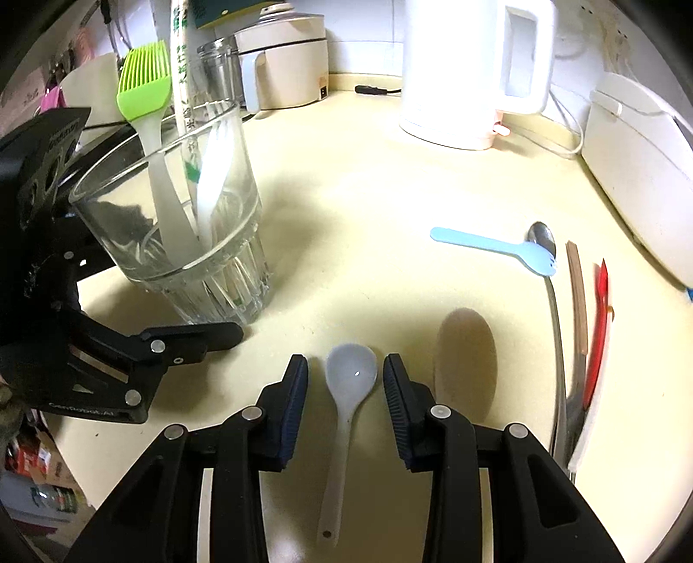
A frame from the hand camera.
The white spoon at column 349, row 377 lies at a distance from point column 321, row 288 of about 6 cm.
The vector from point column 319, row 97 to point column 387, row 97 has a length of 13 cm.
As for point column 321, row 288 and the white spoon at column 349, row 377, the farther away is point column 321, row 288.
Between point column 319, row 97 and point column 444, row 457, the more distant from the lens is point column 319, row 97.
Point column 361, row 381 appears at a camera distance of 12 cm.
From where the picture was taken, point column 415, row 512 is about 9 cm away.
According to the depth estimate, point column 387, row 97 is 41 cm from the camera.
